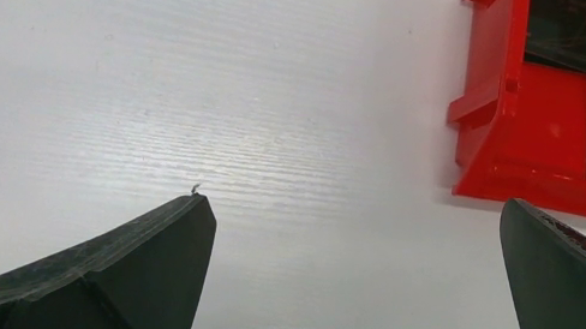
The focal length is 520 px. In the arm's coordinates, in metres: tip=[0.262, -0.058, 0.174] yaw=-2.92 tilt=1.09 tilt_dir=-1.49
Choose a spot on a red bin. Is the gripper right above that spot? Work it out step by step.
Red bin: at (570, 143)
Going straight down, the gripper lands at: (291, 226)
Offset right in the image ≈ 0.194 m
Offset up in the image ≈ 0.060 m
Image right, in the arm's axes = (cos(yaw), sin(yaw)) = (cos(-2.92), sin(-2.92)) = (-0.976, -0.220)
Image up, in the arm's axes = (-sin(yaw), cos(yaw)) = (0.220, -0.976)
Move = offset right · image right + offset up · image up = 0.194 · (-0.976, -0.220) + 0.060 · (0.220, -0.976) = (-0.176, -0.101) m
Goal = tip + move = (0.262, -0.058) + (-0.176, -0.101) = (0.086, -0.159) m
Distance to move = √((-0.176)² + (-0.101)²) = 0.203 m
Lined up (within 0.02 m)? 0.203 ≥ 0.02, so no
